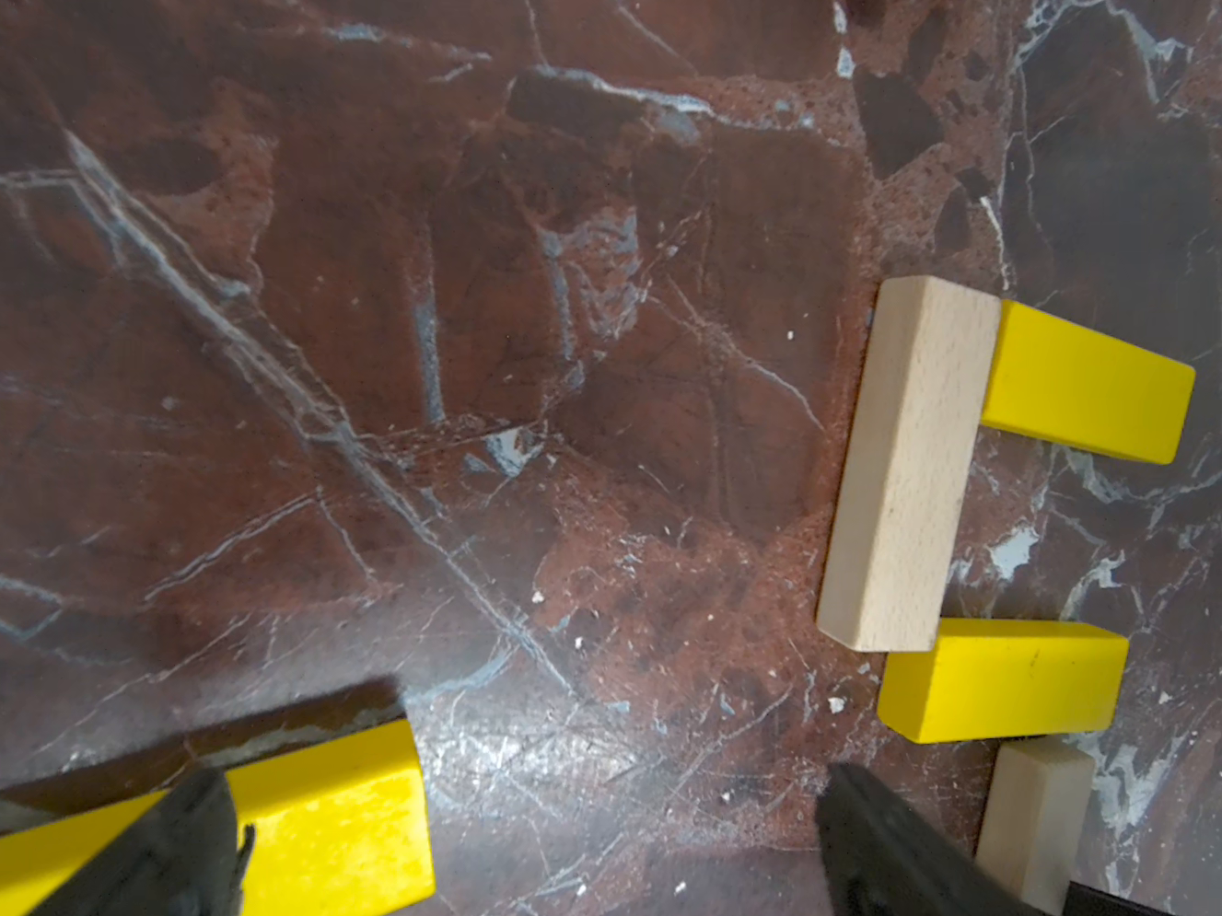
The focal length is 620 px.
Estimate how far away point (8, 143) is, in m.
0.099
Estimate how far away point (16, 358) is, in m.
0.102
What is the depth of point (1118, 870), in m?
0.246
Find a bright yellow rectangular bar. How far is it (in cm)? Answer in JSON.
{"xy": [1085, 391], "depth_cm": 17.5}
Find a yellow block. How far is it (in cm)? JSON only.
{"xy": [1005, 678], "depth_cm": 18.0}
